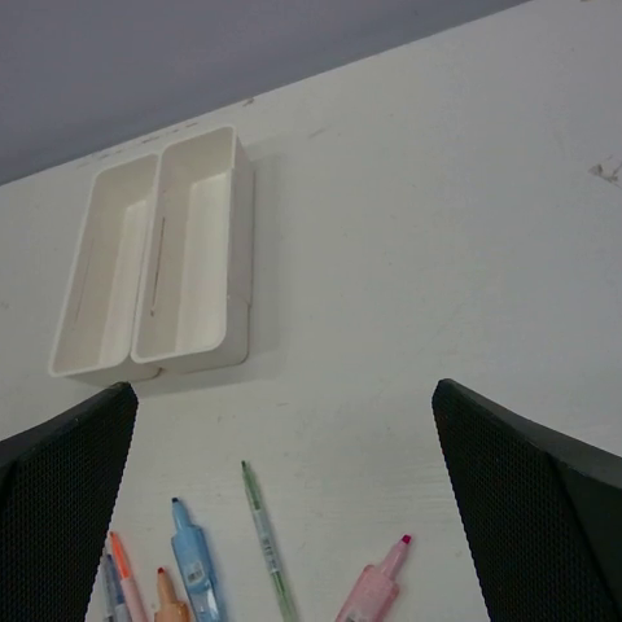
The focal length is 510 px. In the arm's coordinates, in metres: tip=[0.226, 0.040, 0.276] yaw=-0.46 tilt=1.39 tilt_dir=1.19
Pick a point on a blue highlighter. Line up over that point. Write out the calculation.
Blue highlighter: pixel (191, 560)
Spot straight below the gripper: (432, 506)
Error right in the image ≈ -0.191 m
Error up in the image ≈ -0.034 m
Image right, in the arm's axes = (cos(yaw), sin(yaw)) = (cos(-0.46), sin(-0.46)) = (0.896, -0.444)
Image up, in the arm's axes = (-sin(yaw), cos(yaw)) = (0.444, 0.896)
Move = error right × image right + error up × image up = -0.191 × (0.896, -0.444) + (-0.034) × (0.444, 0.896) = (-0.186, 0.054) m
Target = tip + move = (0.226, 0.040) + (-0.186, 0.054) = (0.040, 0.094) m
Distance to move = √((-0.186)² + 0.054²) = 0.194 m
Already lined up (within 0.02 m)? 0.194 ≥ 0.02, so no
